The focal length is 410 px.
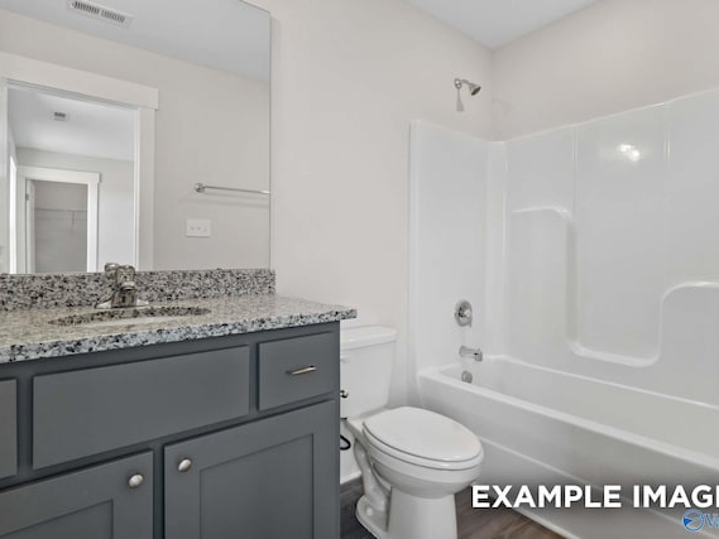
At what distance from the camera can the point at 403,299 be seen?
222 centimetres

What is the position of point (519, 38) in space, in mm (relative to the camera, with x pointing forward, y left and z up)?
(2629, -1032, 1487)

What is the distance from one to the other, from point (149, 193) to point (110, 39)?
20.2 inches

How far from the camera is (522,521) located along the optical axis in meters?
1.73

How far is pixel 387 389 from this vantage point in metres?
1.86

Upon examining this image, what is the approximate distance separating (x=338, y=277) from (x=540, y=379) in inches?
53.1

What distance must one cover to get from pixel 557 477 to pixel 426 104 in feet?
6.42

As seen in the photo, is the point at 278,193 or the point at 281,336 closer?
the point at 281,336

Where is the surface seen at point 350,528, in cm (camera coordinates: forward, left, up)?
(170, 4, -108)

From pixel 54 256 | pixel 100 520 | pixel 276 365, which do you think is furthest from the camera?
pixel 54 256

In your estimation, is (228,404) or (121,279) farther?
(121,279)

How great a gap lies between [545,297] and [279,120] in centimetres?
174

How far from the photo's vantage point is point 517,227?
2.52 m

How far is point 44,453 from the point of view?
73 cm

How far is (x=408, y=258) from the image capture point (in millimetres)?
2240

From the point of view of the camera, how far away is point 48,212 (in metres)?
1.29

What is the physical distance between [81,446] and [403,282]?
5.44 feet

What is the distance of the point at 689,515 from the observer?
1.32m

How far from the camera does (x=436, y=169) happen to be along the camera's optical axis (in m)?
2.30

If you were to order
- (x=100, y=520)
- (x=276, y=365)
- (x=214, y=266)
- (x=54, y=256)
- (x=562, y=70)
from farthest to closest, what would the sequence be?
(x=562, y=70)
(x=214, y=266)
(x=54, y=256)
(x=276, y=365)
(x=100, y=520)

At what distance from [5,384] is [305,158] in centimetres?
137

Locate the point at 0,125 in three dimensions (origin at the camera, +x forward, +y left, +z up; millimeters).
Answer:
(1208, 1058, 425)

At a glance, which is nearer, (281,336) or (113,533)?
(113,533)
